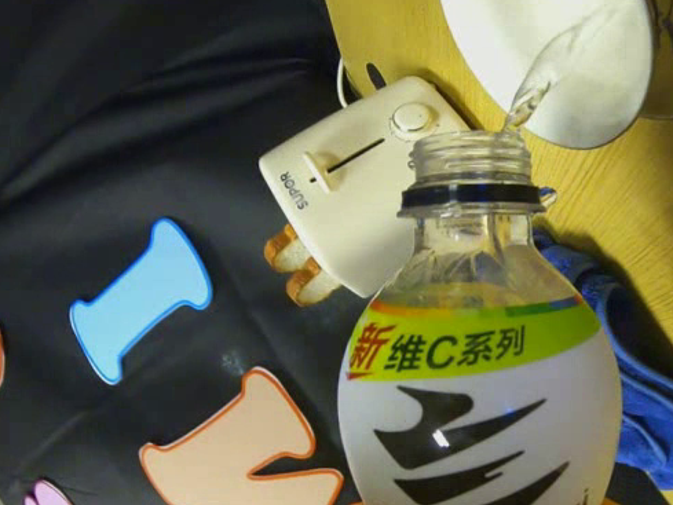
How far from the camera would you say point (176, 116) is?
About 791 millimetres
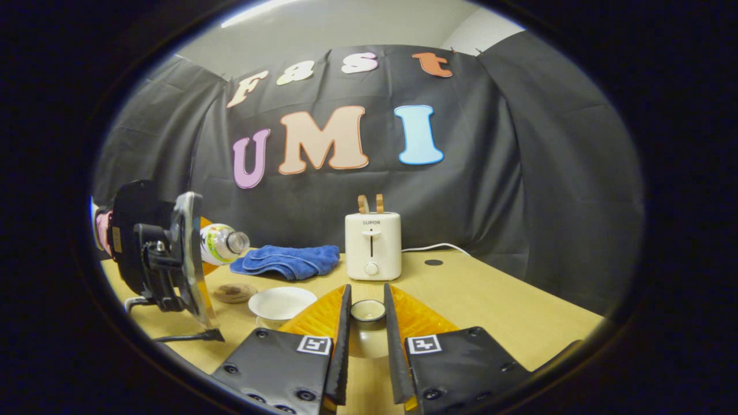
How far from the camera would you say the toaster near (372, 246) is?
About 419 millimetres
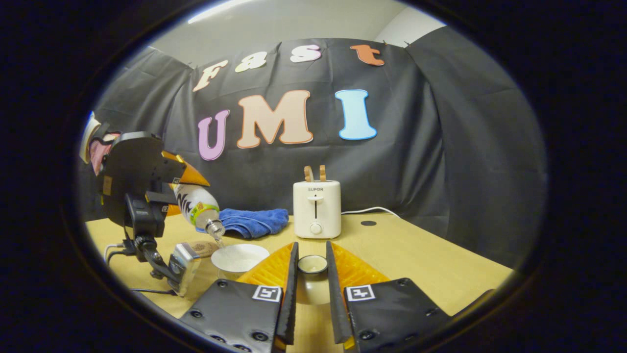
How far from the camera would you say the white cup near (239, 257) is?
About 216 millimetres
